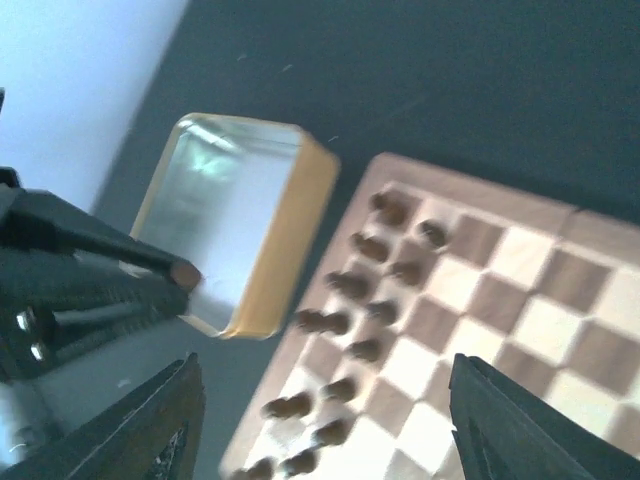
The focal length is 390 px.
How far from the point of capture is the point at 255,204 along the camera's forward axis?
1.310 ft

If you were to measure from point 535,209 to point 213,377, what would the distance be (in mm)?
312

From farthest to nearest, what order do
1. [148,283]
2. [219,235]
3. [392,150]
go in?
[219,235]
[392,150]
[148,283]

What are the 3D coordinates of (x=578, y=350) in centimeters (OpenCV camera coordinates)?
(14.0, 5.8, 20.7)

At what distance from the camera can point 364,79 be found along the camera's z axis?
1.188 feet

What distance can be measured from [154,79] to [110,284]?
527 mm

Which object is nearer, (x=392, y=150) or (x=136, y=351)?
(x=392, y=150)

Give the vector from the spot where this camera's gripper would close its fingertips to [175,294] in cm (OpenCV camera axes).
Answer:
(-6.7, -0.9, 8.3)

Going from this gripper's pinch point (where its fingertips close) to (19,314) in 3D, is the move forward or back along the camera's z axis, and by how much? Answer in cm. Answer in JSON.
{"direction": "forward", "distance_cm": 6.0}

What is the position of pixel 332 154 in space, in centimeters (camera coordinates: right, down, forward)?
(1.5, -8.0, 36.1)

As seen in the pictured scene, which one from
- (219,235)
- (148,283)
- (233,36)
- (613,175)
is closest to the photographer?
(148,283)

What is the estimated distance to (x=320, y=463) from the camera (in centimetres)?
27.2

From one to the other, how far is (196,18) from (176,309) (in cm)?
53.4

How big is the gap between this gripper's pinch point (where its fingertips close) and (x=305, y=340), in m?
0.211

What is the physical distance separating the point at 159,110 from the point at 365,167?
36.6 cm

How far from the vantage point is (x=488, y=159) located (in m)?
0.281

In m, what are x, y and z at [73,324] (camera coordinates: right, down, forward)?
(-0.112, 0.039, 0.179)

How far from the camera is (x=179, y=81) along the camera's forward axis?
1.789 feet

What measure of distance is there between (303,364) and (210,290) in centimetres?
15.2

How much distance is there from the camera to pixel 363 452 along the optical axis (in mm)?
257

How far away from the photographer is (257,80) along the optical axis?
0.449 m

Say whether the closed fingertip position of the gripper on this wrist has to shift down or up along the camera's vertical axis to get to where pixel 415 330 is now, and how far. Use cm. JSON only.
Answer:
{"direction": "down", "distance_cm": 2.5}

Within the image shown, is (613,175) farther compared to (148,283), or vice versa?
(613,175)

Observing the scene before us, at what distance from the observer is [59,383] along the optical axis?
20.84 inches

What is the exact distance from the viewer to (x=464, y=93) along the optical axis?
11.98 inches

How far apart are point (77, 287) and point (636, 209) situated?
0.295 meters

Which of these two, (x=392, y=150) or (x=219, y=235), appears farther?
(x=219, y=235)
